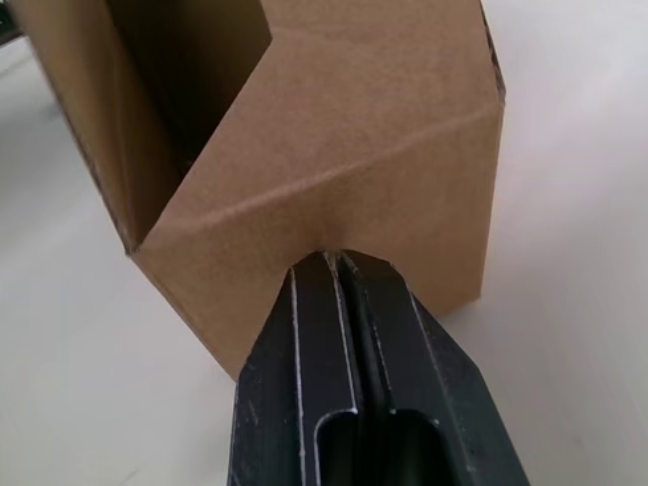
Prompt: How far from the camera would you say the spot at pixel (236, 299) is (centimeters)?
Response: 9.8

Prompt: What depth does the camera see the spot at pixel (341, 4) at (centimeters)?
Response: 8.6

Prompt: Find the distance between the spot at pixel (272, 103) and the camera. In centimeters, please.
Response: 8.5

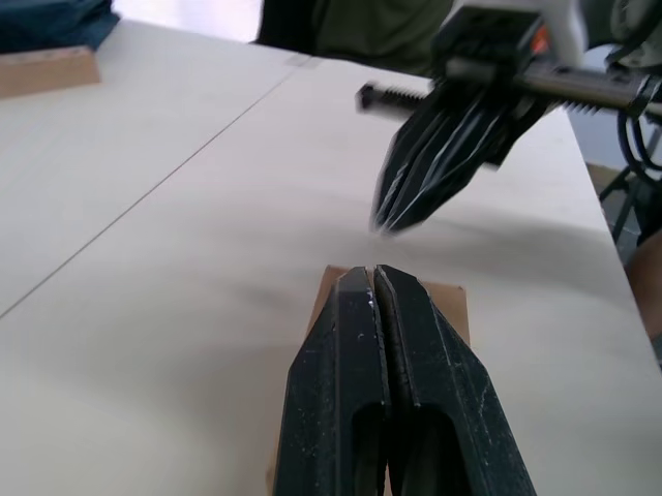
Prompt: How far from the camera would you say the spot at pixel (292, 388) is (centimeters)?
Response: 6.2

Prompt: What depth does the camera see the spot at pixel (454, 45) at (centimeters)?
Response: 15.1

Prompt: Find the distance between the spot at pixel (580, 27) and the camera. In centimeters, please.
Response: 17.9

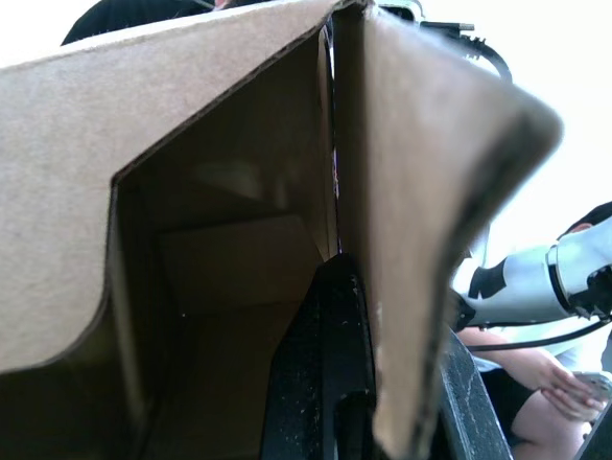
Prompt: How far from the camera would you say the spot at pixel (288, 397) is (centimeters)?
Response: 6.1

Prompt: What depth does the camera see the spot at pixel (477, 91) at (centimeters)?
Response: 4.4

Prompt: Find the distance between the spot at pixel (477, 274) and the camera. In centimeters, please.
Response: 37.4

